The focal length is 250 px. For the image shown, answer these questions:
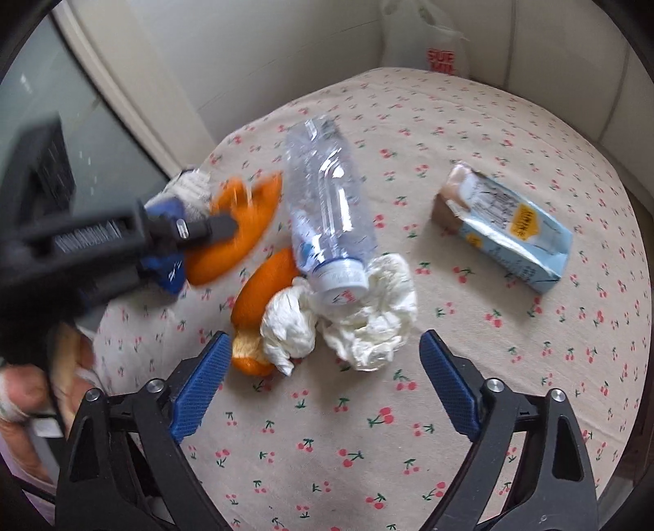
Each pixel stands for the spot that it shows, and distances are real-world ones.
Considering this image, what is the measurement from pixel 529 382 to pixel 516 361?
22 millimetres

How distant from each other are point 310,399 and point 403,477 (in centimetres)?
8.9

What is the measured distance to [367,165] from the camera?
0.239 m

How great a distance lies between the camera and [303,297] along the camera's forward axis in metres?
0.161

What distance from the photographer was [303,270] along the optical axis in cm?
16.2

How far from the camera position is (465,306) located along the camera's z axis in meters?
0.163

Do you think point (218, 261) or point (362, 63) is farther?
point (362, 63)

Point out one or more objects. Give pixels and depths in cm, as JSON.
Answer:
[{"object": "cherry-print tablecloth", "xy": [470, 123], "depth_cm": 24.1}]

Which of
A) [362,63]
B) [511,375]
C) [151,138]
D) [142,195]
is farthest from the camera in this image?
[362,63]

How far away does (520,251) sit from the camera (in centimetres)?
14.3

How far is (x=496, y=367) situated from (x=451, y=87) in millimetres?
394

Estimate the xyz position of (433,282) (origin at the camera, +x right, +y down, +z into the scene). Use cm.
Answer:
(7.9, 1.1, 17.7)

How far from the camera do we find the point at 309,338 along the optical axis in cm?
15.5

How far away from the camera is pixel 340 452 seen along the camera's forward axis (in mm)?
138

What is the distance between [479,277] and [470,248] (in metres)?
0.026

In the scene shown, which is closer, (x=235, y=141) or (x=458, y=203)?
(x=458, y=203)

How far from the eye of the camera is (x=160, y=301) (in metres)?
0.223

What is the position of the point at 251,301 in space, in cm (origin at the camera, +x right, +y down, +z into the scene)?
(-5.3, 2.4, 17.3)
